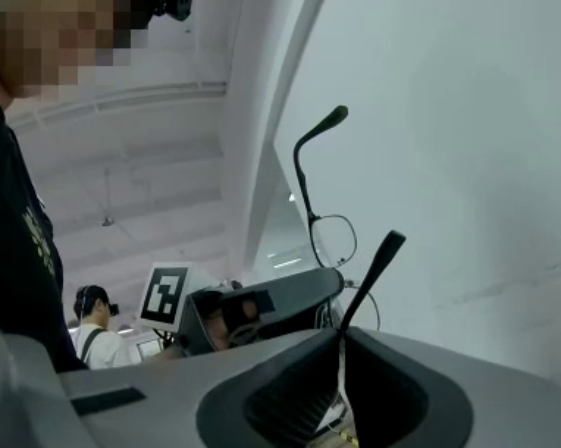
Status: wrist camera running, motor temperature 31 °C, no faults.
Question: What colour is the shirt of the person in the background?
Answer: The shirt of the person in the background is white.

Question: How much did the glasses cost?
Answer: I can't tell from the photo how much the glasses cost.

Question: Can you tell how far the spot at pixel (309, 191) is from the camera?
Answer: 40.8 inches.

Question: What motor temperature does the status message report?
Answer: The status message reports a motor temperature of 31 °C.

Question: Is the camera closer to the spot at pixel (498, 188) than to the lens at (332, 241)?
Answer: Yes.

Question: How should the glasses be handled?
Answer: Hold them gently by the frame or arms, without squeezing hard or touching the lenses.

